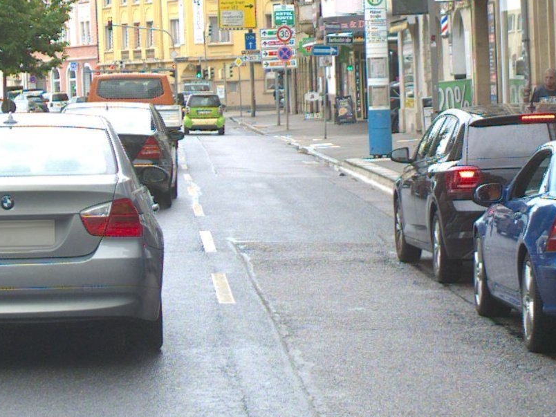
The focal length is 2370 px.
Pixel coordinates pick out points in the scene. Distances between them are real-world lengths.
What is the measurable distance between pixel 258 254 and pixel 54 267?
32.9 ft

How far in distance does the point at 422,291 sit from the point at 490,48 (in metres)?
35.9

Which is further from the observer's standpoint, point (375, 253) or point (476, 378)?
point (375, 253)

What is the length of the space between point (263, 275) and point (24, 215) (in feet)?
23.3

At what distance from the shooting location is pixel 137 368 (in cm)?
1301

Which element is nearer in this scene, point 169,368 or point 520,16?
point 169,368

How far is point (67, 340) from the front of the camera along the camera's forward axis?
41.5ft

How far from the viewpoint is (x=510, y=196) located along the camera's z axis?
1608 cm

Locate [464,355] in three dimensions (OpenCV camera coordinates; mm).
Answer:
(1092, 858, 14079)

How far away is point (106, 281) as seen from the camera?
12.6m

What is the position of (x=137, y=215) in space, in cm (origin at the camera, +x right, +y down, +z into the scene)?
(-76, 4, 1280)

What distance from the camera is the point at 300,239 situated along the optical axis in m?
24.5

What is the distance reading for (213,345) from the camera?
14.2m

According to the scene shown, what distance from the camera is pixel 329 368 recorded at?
13196 mm

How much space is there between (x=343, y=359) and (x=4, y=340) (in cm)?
199

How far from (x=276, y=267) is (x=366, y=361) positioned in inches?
268

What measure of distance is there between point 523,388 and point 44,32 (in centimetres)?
4747

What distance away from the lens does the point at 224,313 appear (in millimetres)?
16113

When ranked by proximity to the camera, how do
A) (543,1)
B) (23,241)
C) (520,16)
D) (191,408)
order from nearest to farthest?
(191,408) < (23,241) < (543,1) < (520,16)

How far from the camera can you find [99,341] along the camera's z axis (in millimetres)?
12692

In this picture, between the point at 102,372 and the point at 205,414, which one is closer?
the point at 205,414

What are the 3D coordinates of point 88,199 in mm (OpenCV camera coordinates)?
(-1016, -49, 12667)

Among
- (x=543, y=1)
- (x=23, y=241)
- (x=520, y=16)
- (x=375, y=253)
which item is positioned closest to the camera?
(x=23, y=241)
